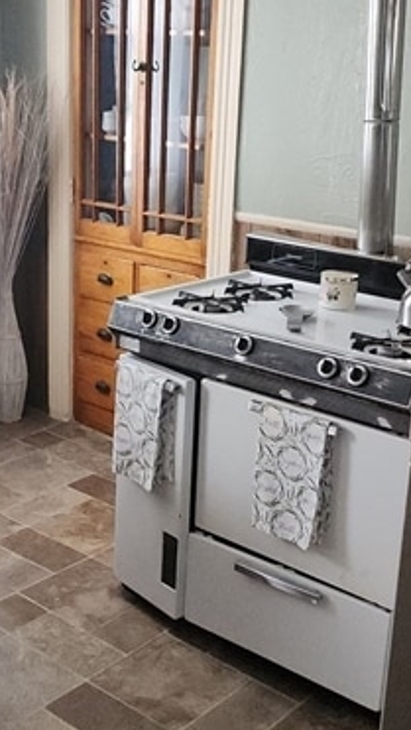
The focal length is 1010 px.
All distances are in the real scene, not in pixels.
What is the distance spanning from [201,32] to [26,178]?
0.91 metres

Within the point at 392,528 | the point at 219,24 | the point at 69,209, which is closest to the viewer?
the point at 392,528

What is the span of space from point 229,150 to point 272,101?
238 mm

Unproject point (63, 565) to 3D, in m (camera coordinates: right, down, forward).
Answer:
(-0.45, 0.63, 3.16)

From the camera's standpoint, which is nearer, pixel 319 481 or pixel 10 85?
pixel 319 481

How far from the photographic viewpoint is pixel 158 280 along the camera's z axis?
387 centimetres

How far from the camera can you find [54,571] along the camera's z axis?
10.2ft

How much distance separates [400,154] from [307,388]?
3.32 ft

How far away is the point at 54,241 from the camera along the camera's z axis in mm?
4165

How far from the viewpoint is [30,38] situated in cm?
406

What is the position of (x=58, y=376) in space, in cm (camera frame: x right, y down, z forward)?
(-64, 5, 436)

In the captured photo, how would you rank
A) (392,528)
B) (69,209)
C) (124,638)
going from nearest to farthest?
(392,528) < (124,638) < (69,209)

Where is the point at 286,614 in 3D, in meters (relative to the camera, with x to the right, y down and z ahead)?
(0.20, 0.63, 2.55)

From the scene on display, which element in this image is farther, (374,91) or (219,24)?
(219,24)

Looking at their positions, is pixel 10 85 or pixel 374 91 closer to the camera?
pixel 374 91

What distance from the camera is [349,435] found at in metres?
2.33

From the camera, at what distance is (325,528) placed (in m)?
2.41

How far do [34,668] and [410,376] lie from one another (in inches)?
48.8

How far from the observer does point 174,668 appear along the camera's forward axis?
266 cm

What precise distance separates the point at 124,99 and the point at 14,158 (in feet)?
1.60

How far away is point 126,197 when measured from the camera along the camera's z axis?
3.92 m

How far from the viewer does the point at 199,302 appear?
2808 mm

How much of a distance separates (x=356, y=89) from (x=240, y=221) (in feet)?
2.05
